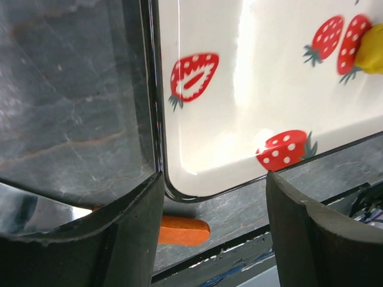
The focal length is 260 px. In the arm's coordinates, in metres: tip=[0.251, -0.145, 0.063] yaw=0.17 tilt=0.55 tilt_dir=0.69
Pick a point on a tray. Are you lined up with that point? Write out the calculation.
Tray: pixel (231, 119)
Spot straight below the gripper: (179, 130)
Offset right in the image ≈ 0.044 m
Offset up in the image ≈ -0.004 m
Image right, in the arm's axes = (cos(yaw), sin(yaw)) = (cos(0.17), sin(0.17)) = (0.986, 0.169)
Image up, in the arm's axes = (-sin(yaw), cos(yaw)) = (-0.169, 0.986)
Move = offset right × image right + offset up × image up = 0.044 × (0.986, 0.169) + (-0.004) × (-0.169, 0.986) = (0.044, 0.003) m
Goal = tip + move = (0.251, -0.145) + (0.044, 0.003) = (0.295, -0.142) m
Length of the move = √(0.044² + 0.003²) = 0.044 m
Lined up (within 0.02 m)? 0.044 ≥ 0.02, so no
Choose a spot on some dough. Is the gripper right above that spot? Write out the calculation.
Dough: pixel (378, 50)
Spot straight below the gripper: (179, 130)
Offset right in the image ≈ 0.186 m
Offset up in the image ≈ 0.039 m
Image right, in the arm's axes = (cos(yaw), sin(yaw)) = (cos(0.17), sin(0.17)) = (0.986, 0.169)
Image up, in the arm's axes = (-sin(yaw), cos(yaw)) = (-0.169, 0.986)
Move = offset right × image right + offset up × image up = 0.186 × (0.986, 0.169) + 0.039 × (-0.169, 0.986) = (0.177, 0.070) m
Goal = tip + move = (0.251, -0.145) + (0.177, 0.070) = (0.428, -0.075) m
Length of the move = √(0.177² + 0.070²) = 0.190 m
Lined up (within 0.02 m)? 0.190 ≥ 0.02, so no
